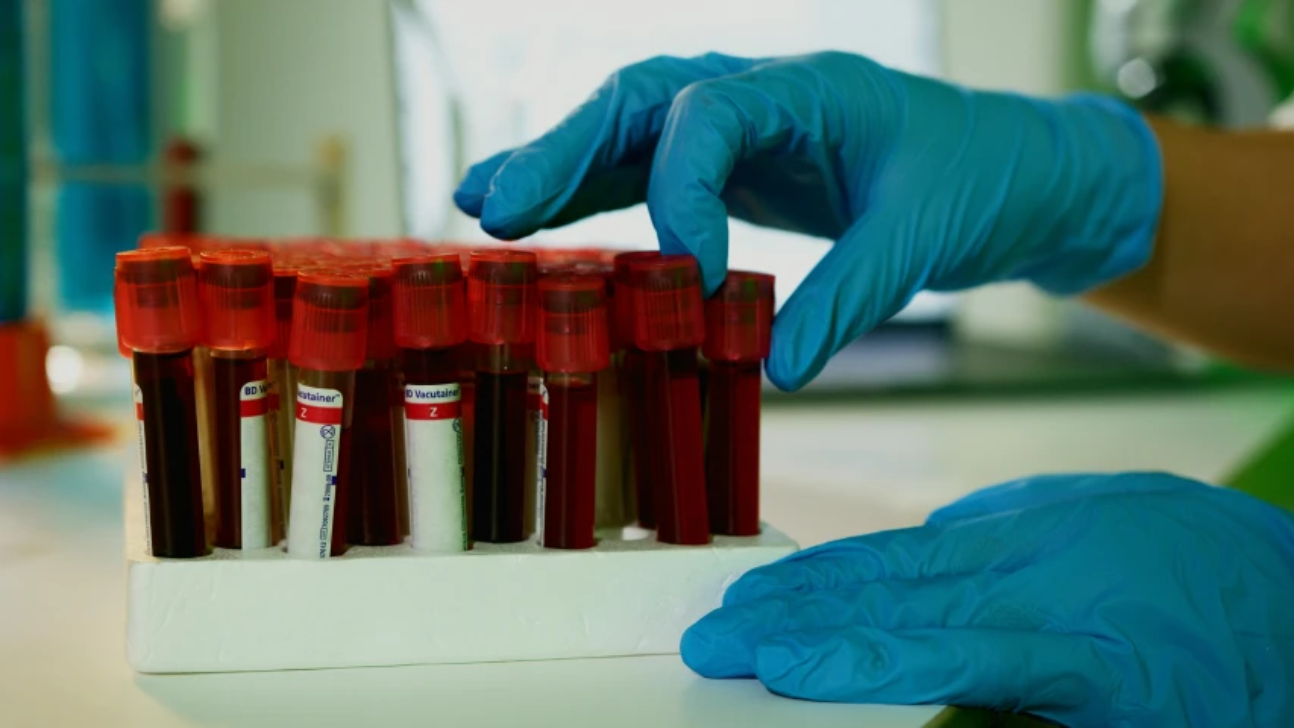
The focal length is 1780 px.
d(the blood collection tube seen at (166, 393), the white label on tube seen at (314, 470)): 1.4 in.
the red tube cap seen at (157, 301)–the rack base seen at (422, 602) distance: 3.2 in.
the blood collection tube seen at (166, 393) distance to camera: 14.4 in.
